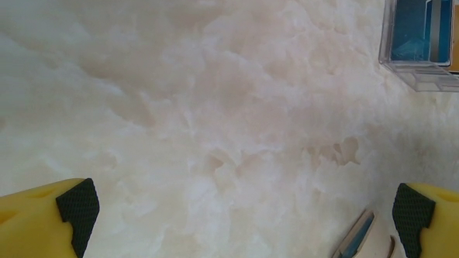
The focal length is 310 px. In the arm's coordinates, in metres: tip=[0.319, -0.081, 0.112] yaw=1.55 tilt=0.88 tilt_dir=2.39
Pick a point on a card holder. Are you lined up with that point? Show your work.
Card holder: pixel (364, 246)
Where the gripper would land, going straight down: (133, 167)
Offset right in the image ≈ 0.229 m
Offset up in the image ≈ -0.089 m
Image right, in the arm's axes = (cos(yaw), sin(yaw)) = (cos(1.55), sin(1.55)) = (0.021, 1.000)
Image up, in the arm's axes = (-sin(yaw), cos(yaw)) = (-1.000, 0.021)
Move = offset right × image right + offset up × image up = 0.229 × (0.021, 1.000) + (-0.089) × (-1.000, 0.021) = (0.094, 0.227) m
New position = tip + move = (0.319, -0.081) + (0.094, 0.227) = (0.413, 0.146) m
Length of the move = √(0.094² + 0.227²) = 0.246 m
Lined up (within 0.02 m)? 0.246 ≥ 0.02, so no
